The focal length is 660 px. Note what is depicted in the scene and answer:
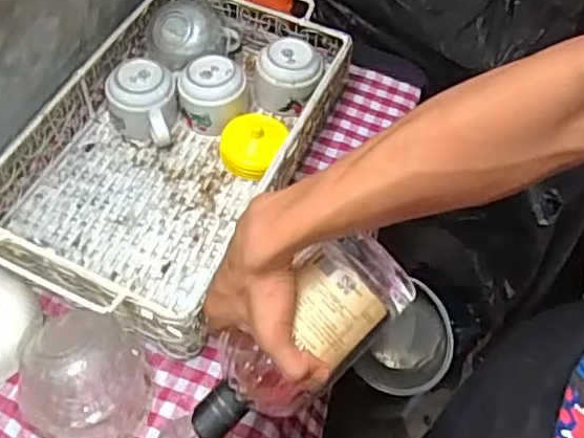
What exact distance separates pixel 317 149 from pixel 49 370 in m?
0.383

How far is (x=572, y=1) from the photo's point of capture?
88.0 centimetres

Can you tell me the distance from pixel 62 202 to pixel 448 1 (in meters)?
0.532

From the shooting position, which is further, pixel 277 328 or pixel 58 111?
pixel 58 111

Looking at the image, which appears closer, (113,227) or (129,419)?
(129,419)

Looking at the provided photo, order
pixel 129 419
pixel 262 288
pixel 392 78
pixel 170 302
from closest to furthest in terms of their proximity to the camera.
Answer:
1. pixel 262 288
2. pixel 129 419
3. pixel 170 302
4. pixel 392 78

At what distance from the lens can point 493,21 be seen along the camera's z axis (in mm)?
853

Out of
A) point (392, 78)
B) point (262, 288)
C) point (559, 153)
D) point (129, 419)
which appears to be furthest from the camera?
point (392, 78)

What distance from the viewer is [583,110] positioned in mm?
365

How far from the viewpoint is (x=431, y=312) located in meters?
1.229

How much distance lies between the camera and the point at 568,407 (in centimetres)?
39.2

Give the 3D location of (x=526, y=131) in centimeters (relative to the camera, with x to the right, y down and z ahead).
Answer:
(13.3, -5.1, 37.8)

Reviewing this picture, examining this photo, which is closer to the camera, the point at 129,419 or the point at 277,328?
the point at 277,328

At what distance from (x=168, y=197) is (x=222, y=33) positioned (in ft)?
0.754

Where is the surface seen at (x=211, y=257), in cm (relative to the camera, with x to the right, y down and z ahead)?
(-8.4, 3.7, 67.6)

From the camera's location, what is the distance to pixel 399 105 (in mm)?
819

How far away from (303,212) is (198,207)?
289 mm

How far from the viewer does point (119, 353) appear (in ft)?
1.854

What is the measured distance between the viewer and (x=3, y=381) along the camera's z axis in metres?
0.593

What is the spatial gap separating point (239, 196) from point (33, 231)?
220 millimetres

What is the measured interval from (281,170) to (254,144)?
2.34 inches

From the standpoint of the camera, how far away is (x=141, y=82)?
71.1 cm

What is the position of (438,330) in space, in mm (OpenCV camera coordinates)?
(260, 194, 1225)
